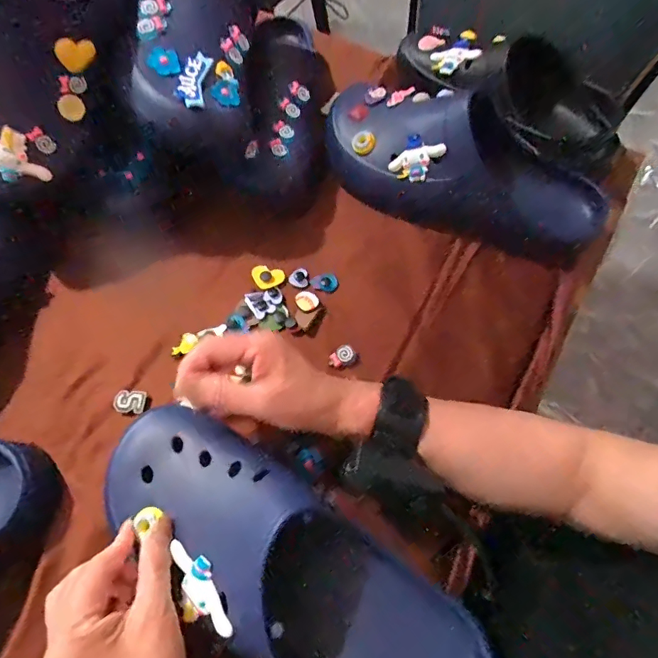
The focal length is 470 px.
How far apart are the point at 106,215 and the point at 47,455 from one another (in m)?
0.236

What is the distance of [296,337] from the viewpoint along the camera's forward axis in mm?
442

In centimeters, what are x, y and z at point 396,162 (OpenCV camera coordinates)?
(6.7, -16.5, 45.8)

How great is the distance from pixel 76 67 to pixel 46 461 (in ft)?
1.060

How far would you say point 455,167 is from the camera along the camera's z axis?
0.436 metres

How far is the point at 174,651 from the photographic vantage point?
11.12 inches

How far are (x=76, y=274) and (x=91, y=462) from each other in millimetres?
199

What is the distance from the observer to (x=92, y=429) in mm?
408

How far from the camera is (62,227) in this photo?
467 millimetres

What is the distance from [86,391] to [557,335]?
1.433 feet

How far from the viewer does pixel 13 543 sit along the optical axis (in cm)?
35.3

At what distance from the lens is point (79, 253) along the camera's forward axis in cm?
47.9

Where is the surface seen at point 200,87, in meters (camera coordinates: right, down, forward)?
(-0.107, -0.200, 0.386)

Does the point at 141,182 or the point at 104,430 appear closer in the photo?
the point at 104,430

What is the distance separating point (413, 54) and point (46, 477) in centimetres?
56.0

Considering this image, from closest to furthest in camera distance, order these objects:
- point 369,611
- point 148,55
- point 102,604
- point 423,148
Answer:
point 102,604
point 369,611
point 148,55
point 423,148

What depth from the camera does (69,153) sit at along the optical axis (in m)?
0.442

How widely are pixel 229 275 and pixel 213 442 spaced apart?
7.96 inches

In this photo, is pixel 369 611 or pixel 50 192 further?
pixel 50 192

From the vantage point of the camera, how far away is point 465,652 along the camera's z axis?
11.95 inches

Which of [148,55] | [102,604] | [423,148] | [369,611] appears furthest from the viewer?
[423,148]

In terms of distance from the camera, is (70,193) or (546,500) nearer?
(546,500)

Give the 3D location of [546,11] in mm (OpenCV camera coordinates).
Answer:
(216, -316, 457)
